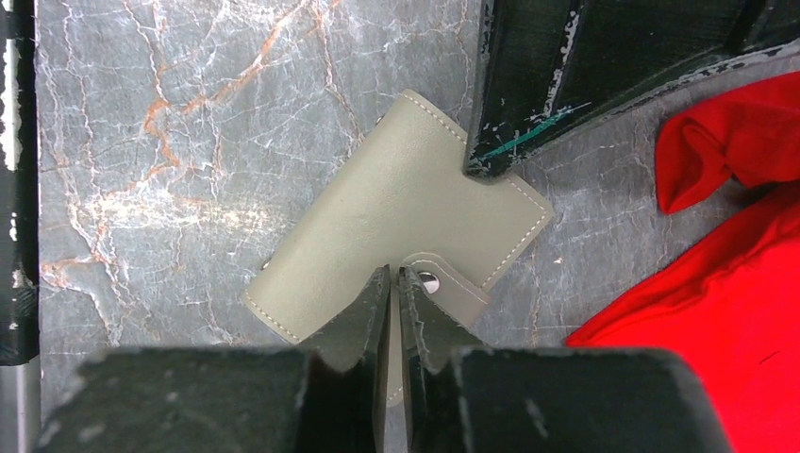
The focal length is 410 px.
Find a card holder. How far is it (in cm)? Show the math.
Location: (401, 212)
Opposite edges: (322, 193), (476, 316)
Size in the image = √((476 − 322)² + (316 − 193)²) = 197 px
Physical size ≈ 7.5 cm
Depth = focal length × physical size / size in the image = 410 × 7.5 / 197 = 15.6 cm
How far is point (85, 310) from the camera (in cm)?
16.3
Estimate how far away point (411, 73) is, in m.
0.167
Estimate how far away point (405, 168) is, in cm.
15.2
